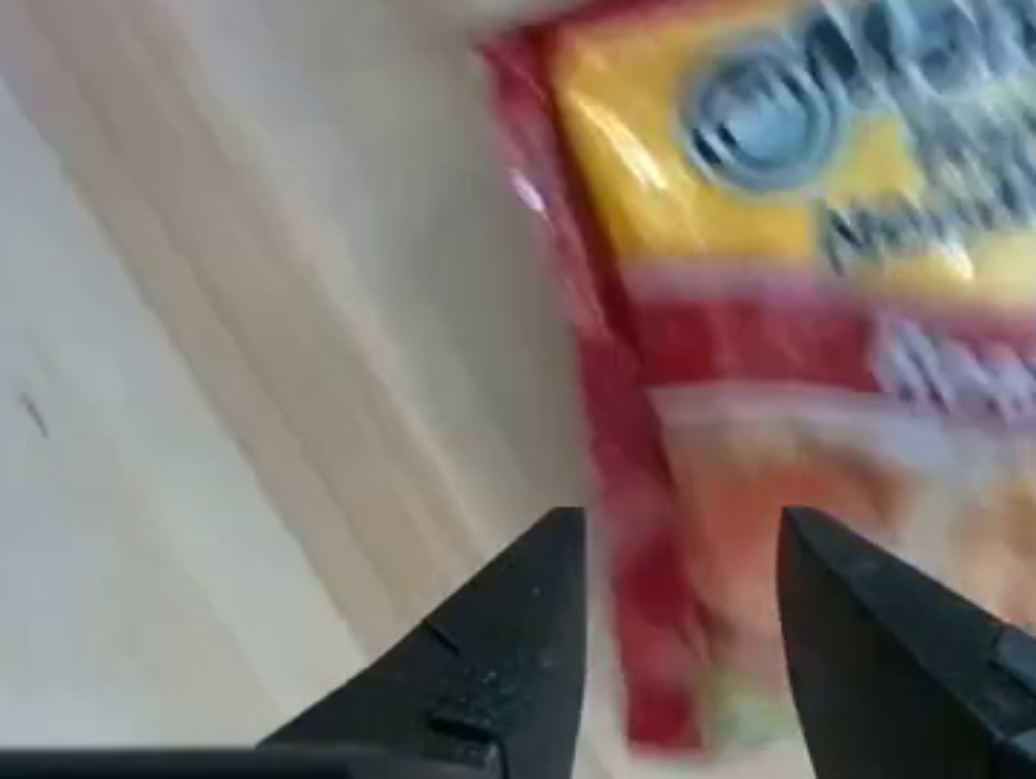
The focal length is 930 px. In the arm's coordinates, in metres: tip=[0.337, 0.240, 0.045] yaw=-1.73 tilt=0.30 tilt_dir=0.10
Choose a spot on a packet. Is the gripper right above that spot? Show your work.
Packet: at (1025, 184)
Where the gripper would land: (706, 525)
Error right in the picture ≈ 0.042 m
Error up in the picture ≈ 0.047 m
Picture right, in the arm's axes = (cos(yaw), sin(yaw)) = (cos(-1.73), sin(-1.73)) = (-0.159, -0.987)
Picture up, in the arm's axes = (-sin(yaw), cos(yaw)) = (0.987, -0.159)
Move = error right × picture right + error up × picture up = 0.042 × (-0.159, -0.987) + 0.047 × (0.987, -0.159) = (0.040, -0.049) m
Target = tip + move = (0.337, 0.240) + (0.040, -0.049) = (0.377, 0.191) m
Length of the move = √(0.040² + (-0.049)²) = 0.063 m
Lined up (within 0.02 m)? 0.063 ≥ 0.02, so no
